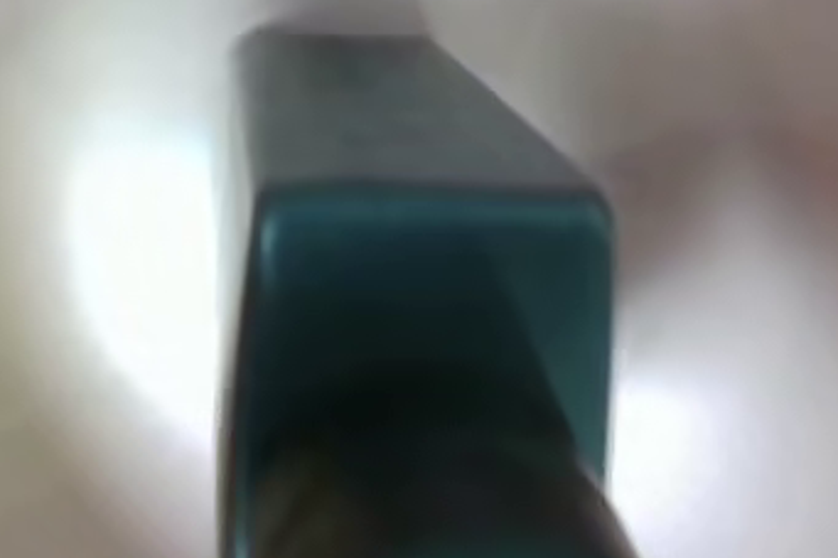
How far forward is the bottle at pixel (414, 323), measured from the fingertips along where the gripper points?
1.4 centimetres
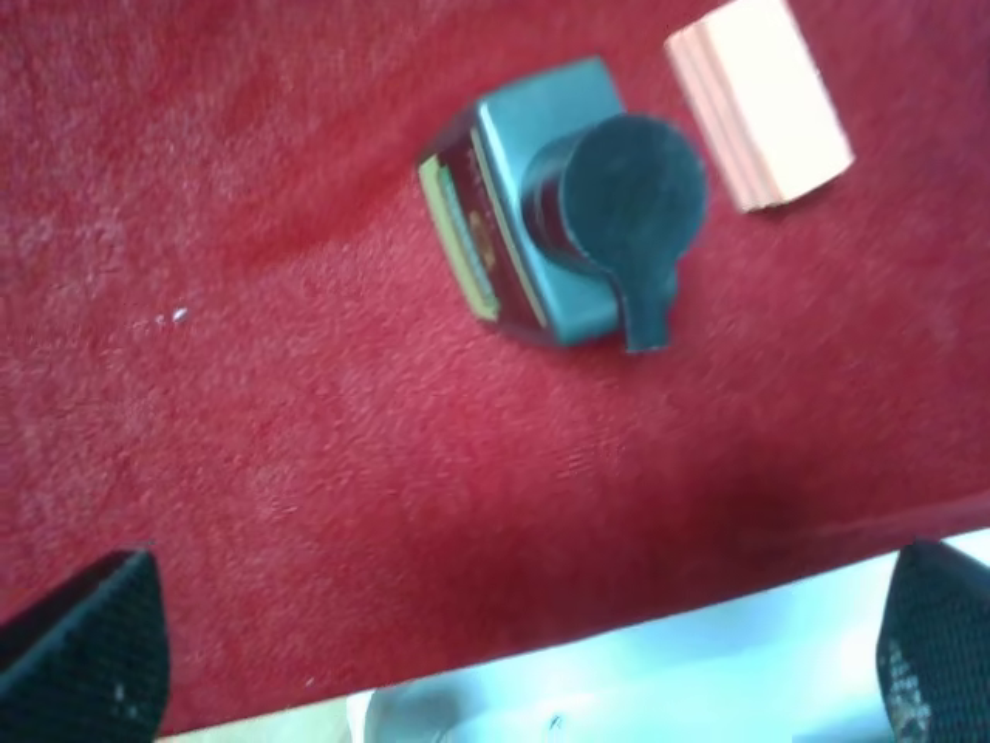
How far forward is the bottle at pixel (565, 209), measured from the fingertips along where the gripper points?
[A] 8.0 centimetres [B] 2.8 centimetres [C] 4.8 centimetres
A
